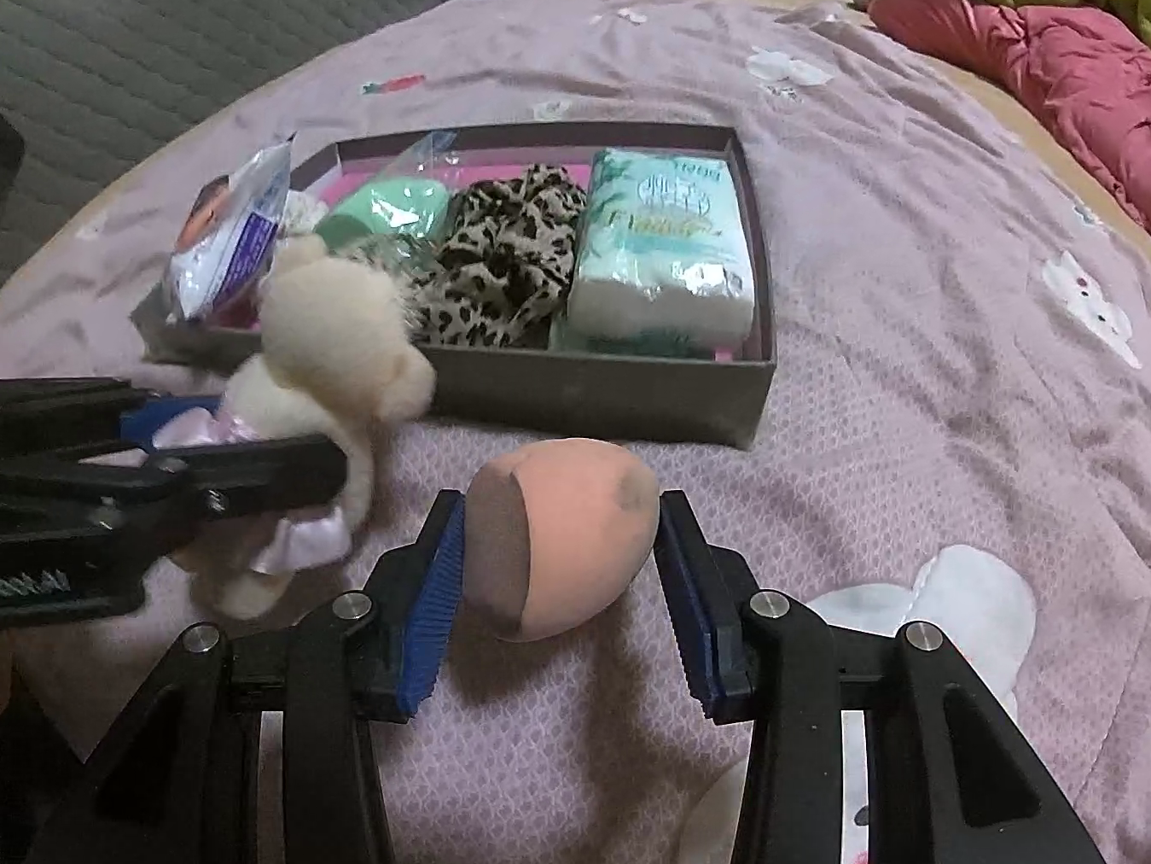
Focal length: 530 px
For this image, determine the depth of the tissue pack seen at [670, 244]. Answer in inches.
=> The camera is 5.8 inches from the tissue pack seen at [670, 244].
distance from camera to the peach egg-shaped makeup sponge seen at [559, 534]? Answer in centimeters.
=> 9.2 centimeters.
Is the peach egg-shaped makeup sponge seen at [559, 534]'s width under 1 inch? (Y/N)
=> N
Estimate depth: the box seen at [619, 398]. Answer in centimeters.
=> It's 16.3 centimeters away.
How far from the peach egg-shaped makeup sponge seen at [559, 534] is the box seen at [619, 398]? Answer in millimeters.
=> Somewhere around 76 millimeters.
